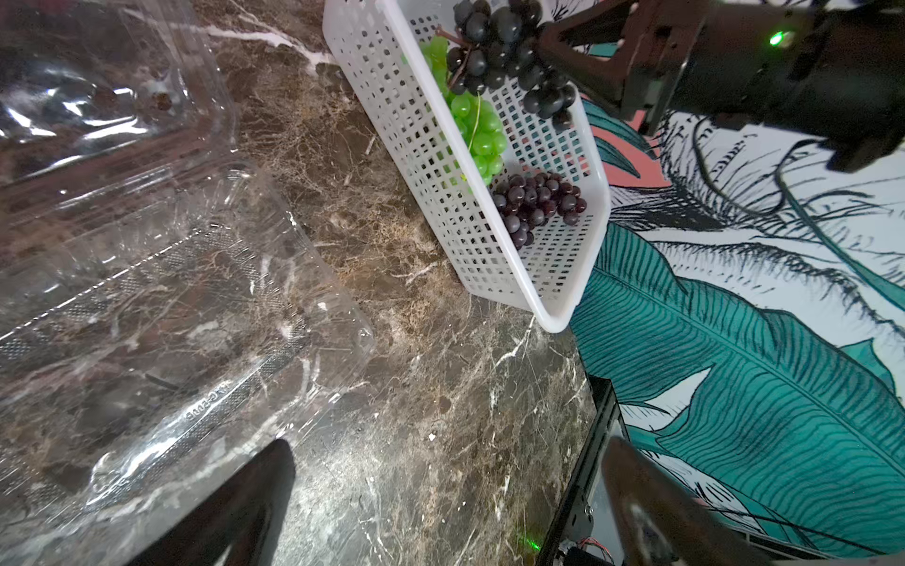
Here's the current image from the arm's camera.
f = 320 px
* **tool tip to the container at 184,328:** 7.0 inches.
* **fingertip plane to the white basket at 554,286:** 8.8 inches.
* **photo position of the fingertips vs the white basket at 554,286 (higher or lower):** Lower.
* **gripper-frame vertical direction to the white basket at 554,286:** Down.
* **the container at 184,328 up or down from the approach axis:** Down.
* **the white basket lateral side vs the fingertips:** Right.
